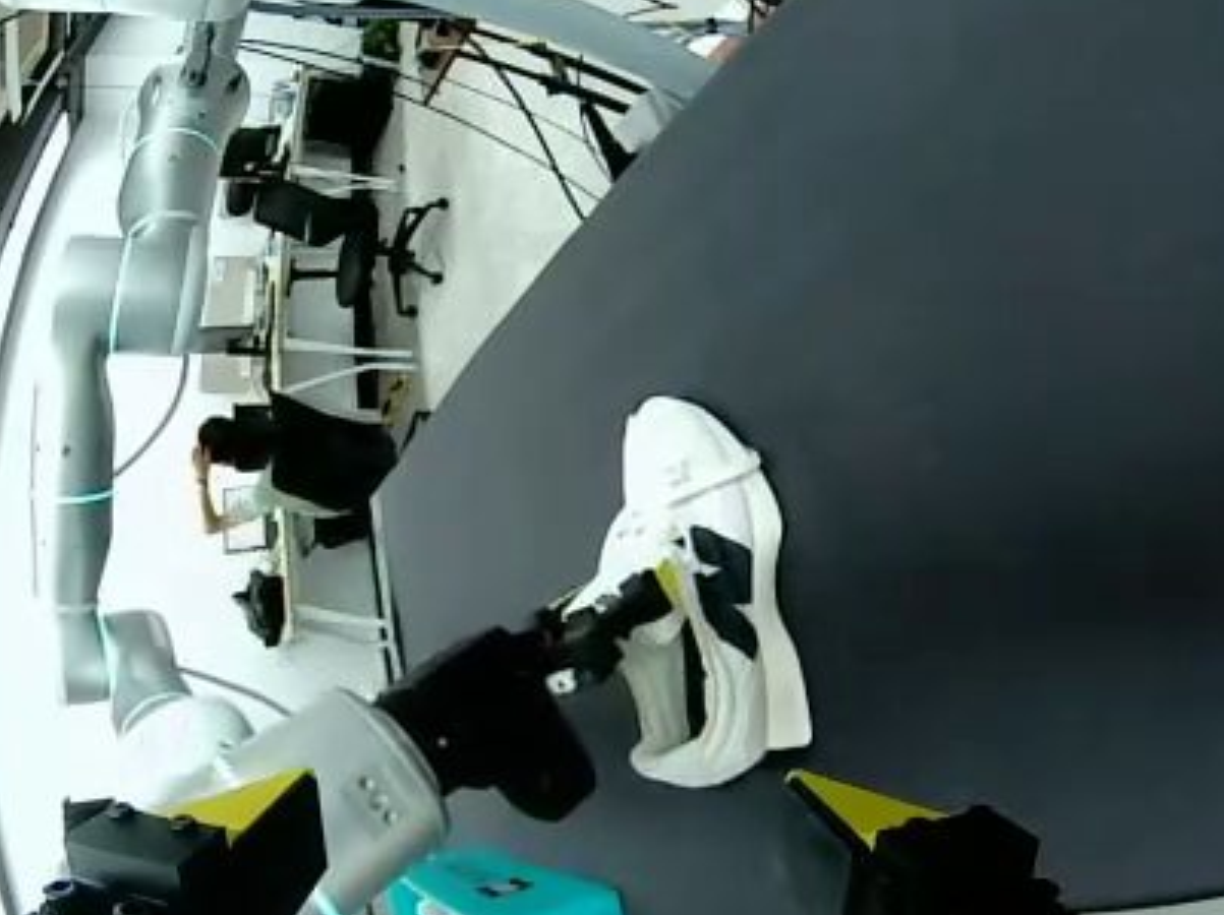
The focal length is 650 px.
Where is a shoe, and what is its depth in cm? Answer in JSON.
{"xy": [712, 669], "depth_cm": 40.9}
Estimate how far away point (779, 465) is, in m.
0.44
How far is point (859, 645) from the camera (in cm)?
38.4
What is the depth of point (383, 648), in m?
3.45
